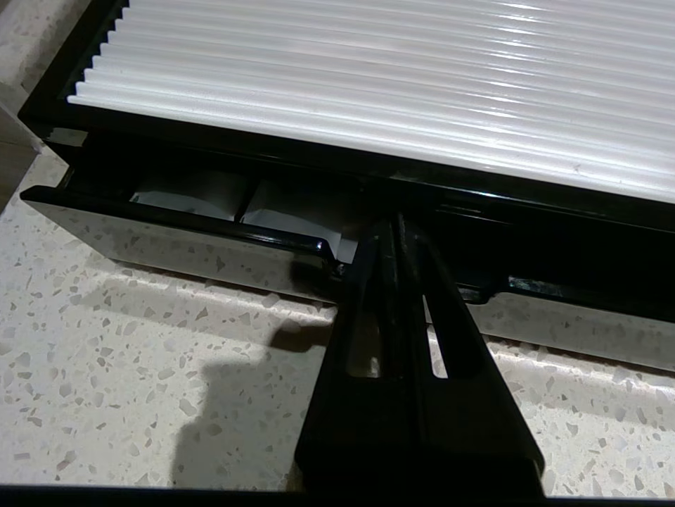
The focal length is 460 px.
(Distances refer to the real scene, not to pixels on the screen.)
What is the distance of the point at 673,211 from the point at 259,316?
122 mm

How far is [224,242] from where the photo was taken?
120 mm

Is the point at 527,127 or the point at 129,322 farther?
the point at 129,322

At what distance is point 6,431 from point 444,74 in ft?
0.570

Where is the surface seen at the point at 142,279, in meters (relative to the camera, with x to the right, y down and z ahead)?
(-0.070, 0.009, 0.167)

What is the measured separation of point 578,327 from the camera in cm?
11.5

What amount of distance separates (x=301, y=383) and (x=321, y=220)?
0.182 feet

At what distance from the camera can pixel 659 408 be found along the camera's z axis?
133 millimetres

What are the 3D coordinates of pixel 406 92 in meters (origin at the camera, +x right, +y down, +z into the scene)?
(0.018, -0.042, 0.118)

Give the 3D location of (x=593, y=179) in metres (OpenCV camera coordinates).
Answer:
(0.060, -0.017, 0.105)

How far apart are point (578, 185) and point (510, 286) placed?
0.092 ft

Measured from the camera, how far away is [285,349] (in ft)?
0.500

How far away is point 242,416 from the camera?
0.145 m

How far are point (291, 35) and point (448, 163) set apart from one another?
0.195 ft

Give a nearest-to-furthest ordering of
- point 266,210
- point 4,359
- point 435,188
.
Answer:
point 435,188 → point 266,210 → point 4,359

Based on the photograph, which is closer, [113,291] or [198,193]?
[198,193]

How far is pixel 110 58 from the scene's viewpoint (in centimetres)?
12.9

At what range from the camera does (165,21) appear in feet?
0.441

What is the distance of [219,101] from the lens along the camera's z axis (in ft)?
0.397

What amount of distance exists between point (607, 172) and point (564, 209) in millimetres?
16

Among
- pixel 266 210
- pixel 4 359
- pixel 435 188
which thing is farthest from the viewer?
pixel 4 359

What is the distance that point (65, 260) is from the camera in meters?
0.174

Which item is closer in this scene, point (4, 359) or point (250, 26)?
point (250, 26)
